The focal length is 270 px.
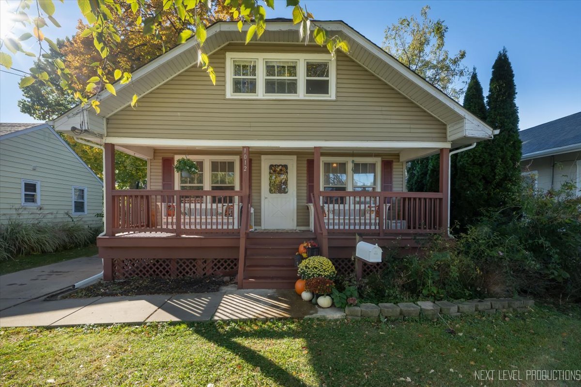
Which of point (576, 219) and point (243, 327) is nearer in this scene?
point (243, 327)

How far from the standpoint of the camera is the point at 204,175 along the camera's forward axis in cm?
823

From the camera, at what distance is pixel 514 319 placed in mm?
4094

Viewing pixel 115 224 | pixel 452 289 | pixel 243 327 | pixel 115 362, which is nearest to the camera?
pixel 115 362

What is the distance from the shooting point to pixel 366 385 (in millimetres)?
2680

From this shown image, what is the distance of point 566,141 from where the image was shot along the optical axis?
8.23m

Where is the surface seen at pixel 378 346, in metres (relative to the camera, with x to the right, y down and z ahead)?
(1.10, 1.90, 3.36)

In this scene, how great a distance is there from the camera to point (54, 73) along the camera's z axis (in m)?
2.56

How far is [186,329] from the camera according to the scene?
3824 millimetres

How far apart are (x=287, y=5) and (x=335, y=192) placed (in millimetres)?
4626

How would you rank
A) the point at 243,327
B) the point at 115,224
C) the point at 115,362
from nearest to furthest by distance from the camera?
the point at 115,362
the point at 243,327
the point at 115,224

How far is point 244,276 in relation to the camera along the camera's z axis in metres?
5.57

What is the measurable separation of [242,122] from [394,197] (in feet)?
13.0

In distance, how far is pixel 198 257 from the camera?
6137 mm

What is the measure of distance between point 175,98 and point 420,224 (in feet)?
21.6

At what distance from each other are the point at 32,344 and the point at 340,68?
7420 millimetres

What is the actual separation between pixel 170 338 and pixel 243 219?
277 cm

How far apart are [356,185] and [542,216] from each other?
4.36 metres

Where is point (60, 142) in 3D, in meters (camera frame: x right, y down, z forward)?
(-10.90, -2.42, 12.80)

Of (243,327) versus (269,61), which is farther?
(269,61)

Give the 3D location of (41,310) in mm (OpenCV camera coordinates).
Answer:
(-4223, 1991, 4574)

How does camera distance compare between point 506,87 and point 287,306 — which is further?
point 506,87

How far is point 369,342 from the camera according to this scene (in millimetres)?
3451
